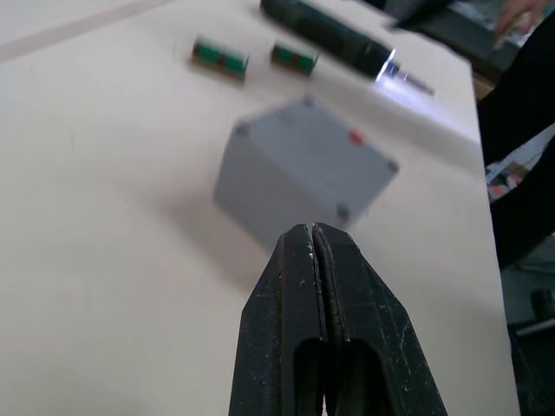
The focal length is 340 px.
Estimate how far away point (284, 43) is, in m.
0.396
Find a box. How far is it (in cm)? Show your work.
Pixel: (303, 172)
Edges: (238, 125), (351, 223)
Apparent size = √((351 - 238)² + (223 - 125)²) = 150 px
Physical size ≈ 7.9 cm
Distance from the camera = focal length × physical size / apparent size = 340 × 7.9 / 150 = 17.9 cm
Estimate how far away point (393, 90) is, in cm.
42.3
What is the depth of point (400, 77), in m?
0.457
